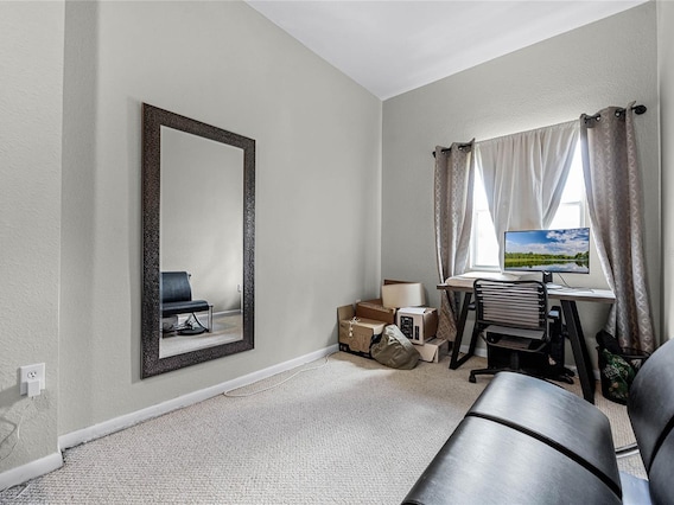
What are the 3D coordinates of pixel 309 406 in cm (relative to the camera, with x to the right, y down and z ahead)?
(-18, 102, 210)

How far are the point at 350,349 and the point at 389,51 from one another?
2902 millimetres

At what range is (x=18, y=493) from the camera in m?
1.30

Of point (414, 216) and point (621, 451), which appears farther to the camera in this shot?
point (414, 216)

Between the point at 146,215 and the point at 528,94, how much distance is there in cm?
330

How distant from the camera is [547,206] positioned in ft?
9.11

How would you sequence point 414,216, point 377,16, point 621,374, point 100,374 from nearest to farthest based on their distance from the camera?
point 100,374 → point 621,374 → point 377,16 → point 414,216

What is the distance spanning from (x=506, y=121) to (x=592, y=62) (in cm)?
71

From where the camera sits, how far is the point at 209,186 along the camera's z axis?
2198mm

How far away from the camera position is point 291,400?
86.0 inches

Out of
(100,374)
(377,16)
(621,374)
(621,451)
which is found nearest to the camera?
(621,451)

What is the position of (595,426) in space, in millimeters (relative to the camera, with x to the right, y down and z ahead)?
(806, 543, 1004)

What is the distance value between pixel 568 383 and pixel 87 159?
3568 millimetres

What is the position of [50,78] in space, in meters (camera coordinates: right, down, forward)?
(-1.33, -0.81, 1.46)

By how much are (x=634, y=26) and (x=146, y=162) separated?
364 cm

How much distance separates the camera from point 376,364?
290 cm

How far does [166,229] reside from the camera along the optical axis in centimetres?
195

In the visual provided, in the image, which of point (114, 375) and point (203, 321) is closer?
point (114, 375)

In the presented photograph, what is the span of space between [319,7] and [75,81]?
1812 mm

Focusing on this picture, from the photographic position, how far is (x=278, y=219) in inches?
105

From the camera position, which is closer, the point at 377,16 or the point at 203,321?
the point at 203,321

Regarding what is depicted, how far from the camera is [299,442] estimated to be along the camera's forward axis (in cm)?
168

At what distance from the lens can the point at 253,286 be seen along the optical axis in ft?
8.13
